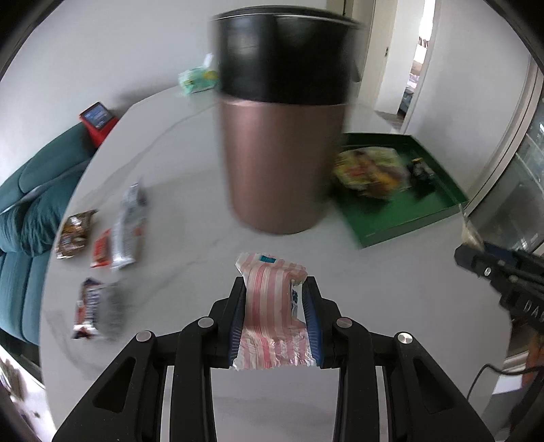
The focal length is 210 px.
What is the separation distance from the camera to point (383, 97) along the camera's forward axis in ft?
6.480

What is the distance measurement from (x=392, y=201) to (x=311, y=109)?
23.8 centimetres

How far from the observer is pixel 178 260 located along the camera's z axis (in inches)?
9.37

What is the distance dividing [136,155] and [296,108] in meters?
0.397

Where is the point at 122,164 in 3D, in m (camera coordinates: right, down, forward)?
(-0.327, -0.142, 0.352)

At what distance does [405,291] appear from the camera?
0.219m

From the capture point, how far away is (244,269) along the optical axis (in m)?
0.116

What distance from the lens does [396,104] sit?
209.0cm

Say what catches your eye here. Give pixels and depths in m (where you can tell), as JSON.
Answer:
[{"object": "pink striped snack", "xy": [272, 306], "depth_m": 0.100}, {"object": "tall pink bin", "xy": [282, 136], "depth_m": 0.155}, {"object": "green tray", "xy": [415, 217]}]

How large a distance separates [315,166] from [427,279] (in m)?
0.221

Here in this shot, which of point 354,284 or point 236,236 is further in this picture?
point 236,236

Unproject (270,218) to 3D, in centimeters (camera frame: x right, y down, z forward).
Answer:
(-0.3, -1.2, 23.8)

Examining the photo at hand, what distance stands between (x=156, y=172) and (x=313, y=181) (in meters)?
0.289

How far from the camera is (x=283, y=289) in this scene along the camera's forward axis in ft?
0.340

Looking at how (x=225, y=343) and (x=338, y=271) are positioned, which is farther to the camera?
(x=338, y=271)

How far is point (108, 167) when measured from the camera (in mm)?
350

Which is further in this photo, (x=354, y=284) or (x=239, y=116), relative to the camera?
(x=354, y=284)

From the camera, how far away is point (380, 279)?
0.229 m
